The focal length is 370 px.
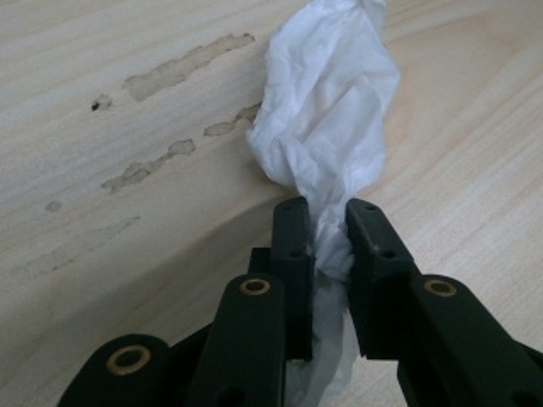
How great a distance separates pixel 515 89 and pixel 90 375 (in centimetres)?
16.2

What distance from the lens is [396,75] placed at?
0.097 meters

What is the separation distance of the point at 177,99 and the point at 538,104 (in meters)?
0.136

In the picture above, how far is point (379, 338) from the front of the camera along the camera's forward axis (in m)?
0.074

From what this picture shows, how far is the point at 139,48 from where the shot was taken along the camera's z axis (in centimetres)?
11.7

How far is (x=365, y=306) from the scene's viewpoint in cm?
7.5

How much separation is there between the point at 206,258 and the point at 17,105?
0.226ft

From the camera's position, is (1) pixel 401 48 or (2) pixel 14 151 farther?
(1) pixel 401 48

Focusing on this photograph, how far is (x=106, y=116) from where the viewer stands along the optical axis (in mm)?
111

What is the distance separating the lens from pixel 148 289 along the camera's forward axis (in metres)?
0.104

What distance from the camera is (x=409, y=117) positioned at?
127 millimetres

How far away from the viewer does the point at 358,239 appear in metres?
0.080

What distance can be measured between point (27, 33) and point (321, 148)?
9.5 cm

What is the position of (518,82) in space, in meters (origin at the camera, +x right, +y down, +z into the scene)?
(0.097, -0.048, 0.138)

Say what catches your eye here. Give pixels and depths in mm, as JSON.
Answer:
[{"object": "tissue", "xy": [326, 109], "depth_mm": 95}]

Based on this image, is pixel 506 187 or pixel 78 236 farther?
pixel 506 187

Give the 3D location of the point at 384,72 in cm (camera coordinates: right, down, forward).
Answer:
(3.0, -3.5, 9.6)

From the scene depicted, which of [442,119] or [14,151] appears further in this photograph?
[442,119]
